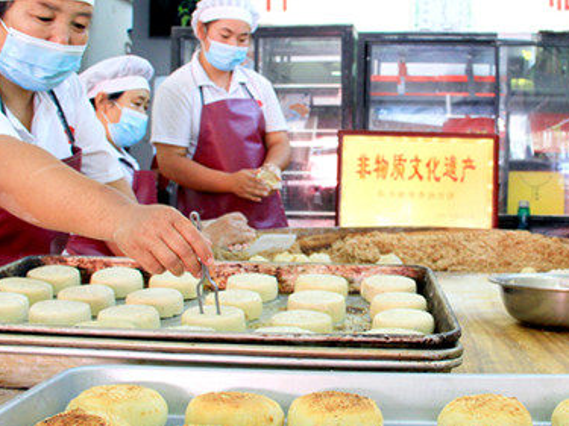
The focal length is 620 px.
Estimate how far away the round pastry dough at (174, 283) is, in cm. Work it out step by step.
Endpoints: (149, 279), (196, 295)
Physical size ≈ 13.3 cm
Apparent size = √((196 - 149)² + (295 - 279)²) = 50 px
Depth = focal length × physical size / apparent size = 620 × 13.3 / 50 = 164.9 cm
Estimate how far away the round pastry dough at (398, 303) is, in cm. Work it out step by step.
Endpoints: (369, 306), (425, 299)
Physical size ≈ 12.8 cm
Apparent size = √((425 - 369)² + (306 - 299)²) = 56 px
Depth = focal length × physical size / apparent size = 620 × 12.8 / 56 = 141.7 cm
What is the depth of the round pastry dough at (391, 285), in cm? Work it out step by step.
Endpoints: (359, 290), (414, 280)
Physical size ≈ 14.0 cm
Apparent size = √((414 - 359)² + (290 - 280)²) = 56 px
Depth = focal length × physical size / apparent size = 620 × 14.0 / 56 = 155.0 cm
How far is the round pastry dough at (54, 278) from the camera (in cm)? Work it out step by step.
Endpoints: (28, 278), (76, 267)
Physical size ≈ 12.2 cm
Apparent size = √((76 - 28)² + (278 - 267)²) = 49 px
Depth = focal length × physical size / apparent size = 620 × 12.2 / 49 = 154.4 cm
